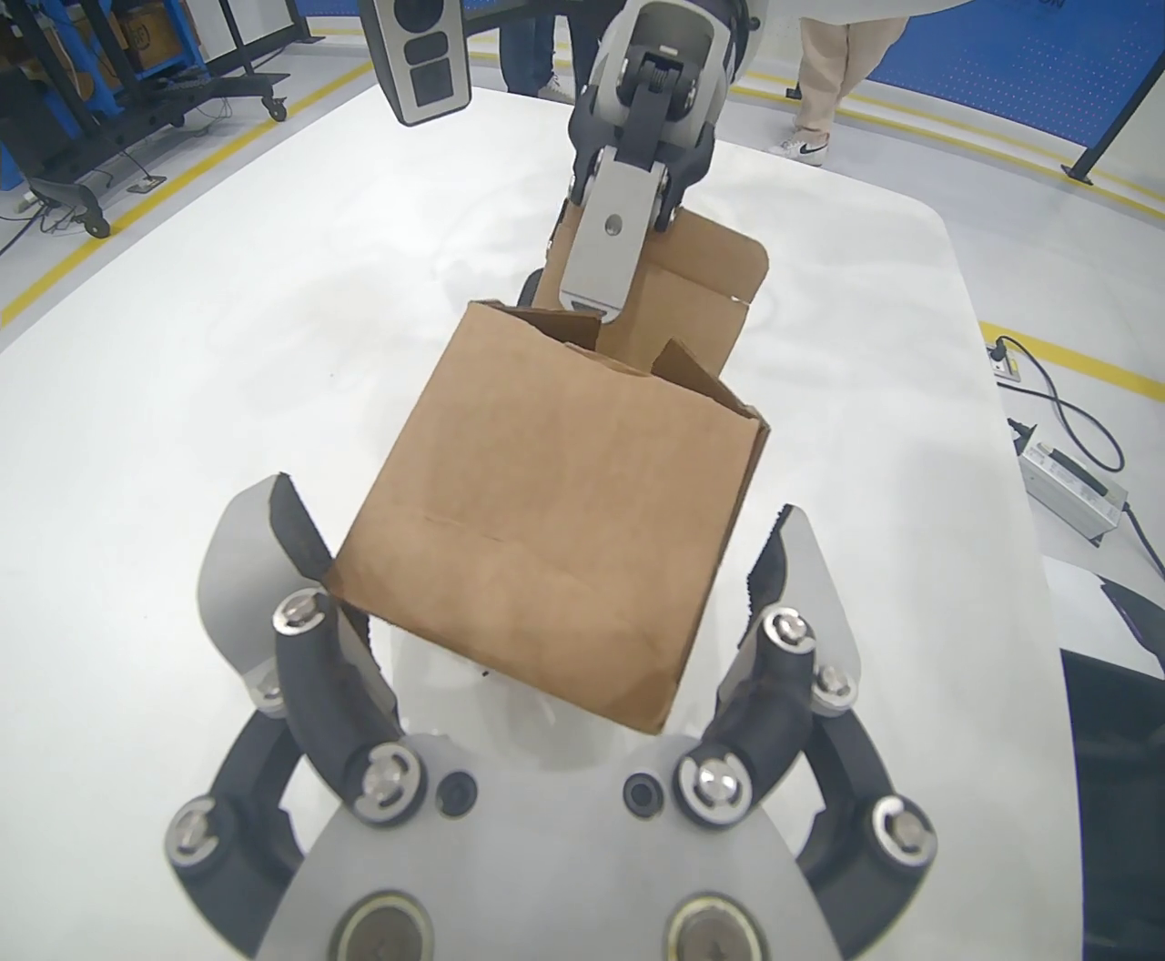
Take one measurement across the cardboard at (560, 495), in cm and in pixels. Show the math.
Physical span: about 8.0 cm
Opposite edges: (403, 428), (718, 563)
Apparent span = sqrt((718 - 403)^2 + (563 - 428)^2) = 343 px
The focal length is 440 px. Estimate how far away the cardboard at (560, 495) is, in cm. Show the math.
Depth = focal length * physical span / apparent span = 440 * 8.0 / 343 = 10.3 cm
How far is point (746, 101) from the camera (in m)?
2.189
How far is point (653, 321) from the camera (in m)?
0.171
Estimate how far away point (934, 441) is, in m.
0.243
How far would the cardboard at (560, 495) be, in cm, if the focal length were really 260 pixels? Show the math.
Depth = focal length * physical span / apparent span = 260 * 8.0 / 343 = 6.1 cm
